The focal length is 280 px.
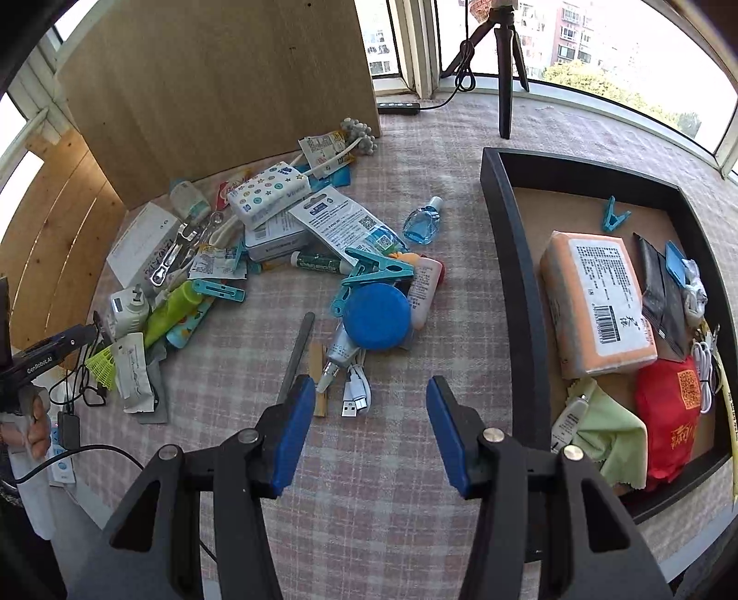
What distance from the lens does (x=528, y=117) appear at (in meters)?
0.314

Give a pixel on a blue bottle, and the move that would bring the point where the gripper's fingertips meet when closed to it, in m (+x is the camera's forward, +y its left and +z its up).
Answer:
(422,222), offset (0.122, -0.048, 0.115)

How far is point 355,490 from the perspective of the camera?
19.0cm

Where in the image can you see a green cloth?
(609, 434)

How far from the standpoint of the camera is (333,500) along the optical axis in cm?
18.9

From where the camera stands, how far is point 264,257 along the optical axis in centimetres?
26.4

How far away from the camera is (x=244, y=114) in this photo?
0.296 m

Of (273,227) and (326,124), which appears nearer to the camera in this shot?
(273,227)

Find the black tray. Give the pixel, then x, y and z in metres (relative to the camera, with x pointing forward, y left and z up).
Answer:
(511, 276), at (0.204, -0.112, 0.024)

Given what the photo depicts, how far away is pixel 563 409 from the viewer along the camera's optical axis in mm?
180

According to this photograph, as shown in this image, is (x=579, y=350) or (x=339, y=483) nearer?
(x=579, y=350)

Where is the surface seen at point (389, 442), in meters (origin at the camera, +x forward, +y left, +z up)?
(0.201, -0.016, -0.104)

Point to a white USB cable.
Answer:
[355,393]

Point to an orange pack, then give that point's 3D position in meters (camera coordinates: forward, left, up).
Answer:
(595, 299), at (0.159, -0.165, 0.005)

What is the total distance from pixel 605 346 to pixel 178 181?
591 mm

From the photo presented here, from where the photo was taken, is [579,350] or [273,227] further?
[273,227]

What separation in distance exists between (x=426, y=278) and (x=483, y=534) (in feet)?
0.605

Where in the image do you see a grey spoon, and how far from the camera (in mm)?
(294, 355), 241 mm

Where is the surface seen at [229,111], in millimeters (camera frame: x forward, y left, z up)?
(288, 196, 273)

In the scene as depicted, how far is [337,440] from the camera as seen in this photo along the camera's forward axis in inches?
8.20

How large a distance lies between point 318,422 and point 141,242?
1.134 feet

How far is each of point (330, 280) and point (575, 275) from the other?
210mm

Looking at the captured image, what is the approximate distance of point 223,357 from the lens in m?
0.253
